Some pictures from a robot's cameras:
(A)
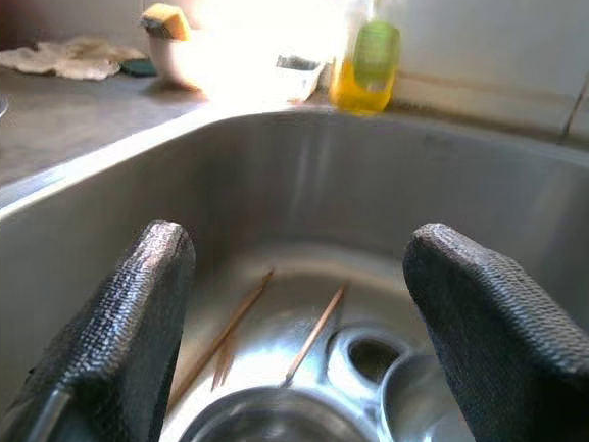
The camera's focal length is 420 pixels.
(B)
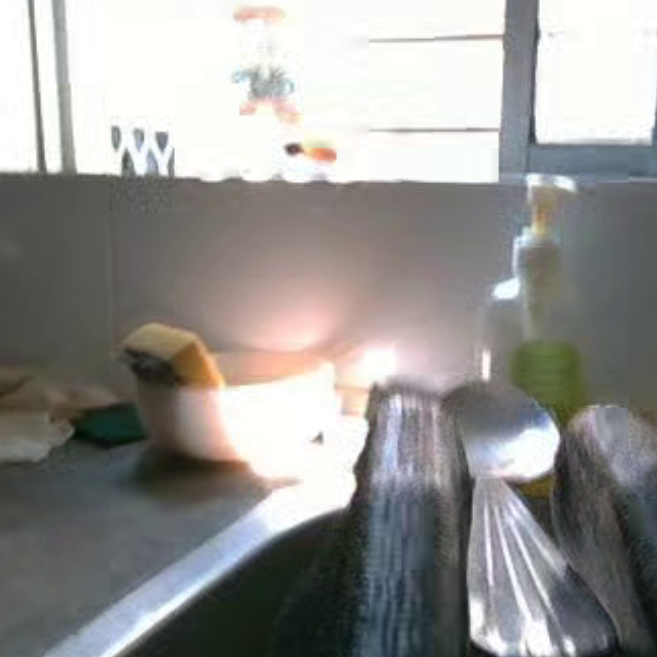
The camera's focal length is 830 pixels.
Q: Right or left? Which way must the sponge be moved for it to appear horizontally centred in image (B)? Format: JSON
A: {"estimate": "right"}
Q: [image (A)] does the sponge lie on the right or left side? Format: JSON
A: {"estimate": "left"}
